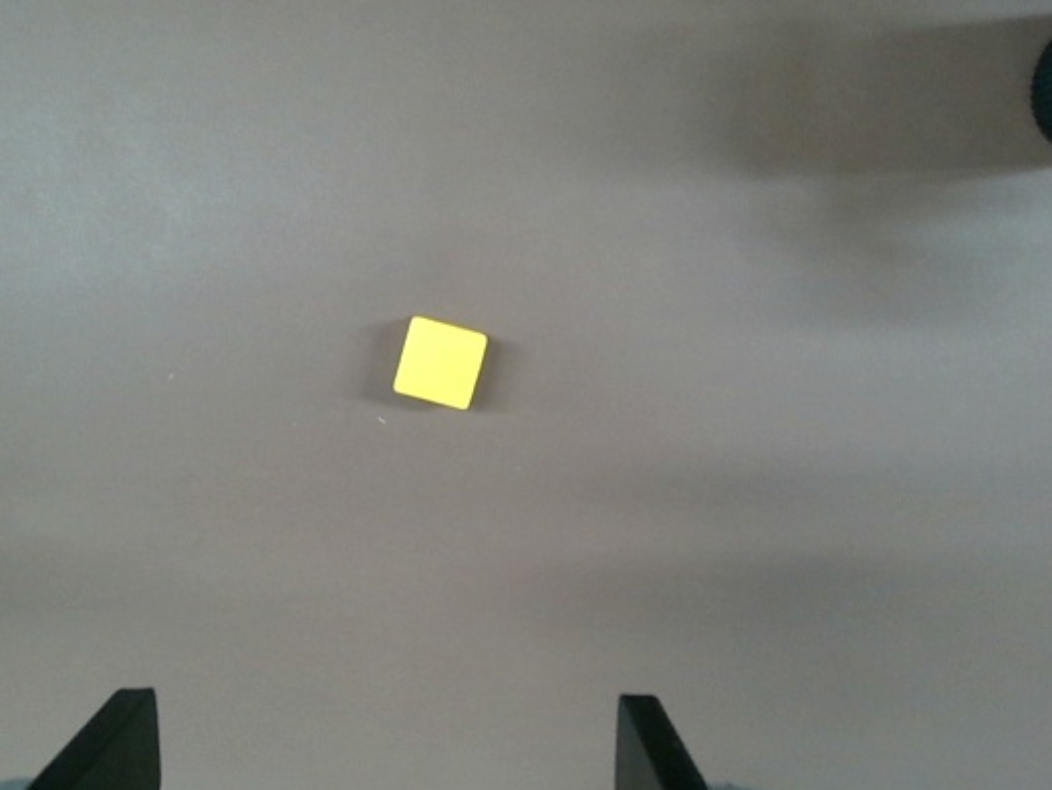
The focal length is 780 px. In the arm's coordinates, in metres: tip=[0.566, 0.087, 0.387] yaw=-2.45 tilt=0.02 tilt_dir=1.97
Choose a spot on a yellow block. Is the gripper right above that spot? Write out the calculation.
Yellow block: at (438, 367)
Spot straight below the gripper: (429, 439)
Gap right in the picture ≈ 0.008 m
Gap up in the picture ≈ 0.053 m
Picture right, in the arm's axes = (cos(yaw), sin(yaw)) = (cos(-2.45), sin(-2.45)) = (-0.770, -0.638)
Picture up, in the arm's axes = (-sin(yaw), cos(yaw)) = (0.638, -0.770)
Move = gap right · picture right + gap up · picture up = 0.008 · (-0.770, -0.638) + 0.053 · (0.638, -0.770) = (0.028, -0.046) m
Target = tip + move = (0.566, 0.087) + (0.028, -0.046) = (0.594, 0.041) m
Length of the move = √(0.028² + (-0.046)²) = 0.054 m
Lined up (within 0.02 m)? 0.054 ≥ 0.02, so no
